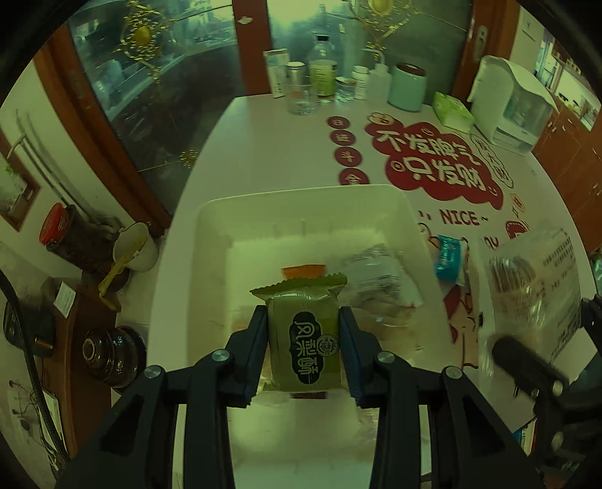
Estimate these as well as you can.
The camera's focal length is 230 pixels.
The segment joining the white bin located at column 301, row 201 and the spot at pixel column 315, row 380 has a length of 19.9 cm.
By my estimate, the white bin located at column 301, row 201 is 26.0 cm from the camera.
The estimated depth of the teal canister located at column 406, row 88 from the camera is 44.2 cm.
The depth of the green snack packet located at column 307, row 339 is 10.6 cm.
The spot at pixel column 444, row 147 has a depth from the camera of 42.5 cm.
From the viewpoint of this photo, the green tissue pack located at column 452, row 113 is 43.6 cm away.
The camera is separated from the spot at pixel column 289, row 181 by 36.8 cm.
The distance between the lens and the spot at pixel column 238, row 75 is 52.6 cm.
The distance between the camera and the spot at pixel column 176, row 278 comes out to 29.3 cm.
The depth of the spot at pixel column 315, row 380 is 10.4 cm.
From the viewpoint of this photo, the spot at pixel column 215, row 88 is 56.0 cm away.
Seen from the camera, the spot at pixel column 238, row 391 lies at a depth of 6.5 cm.
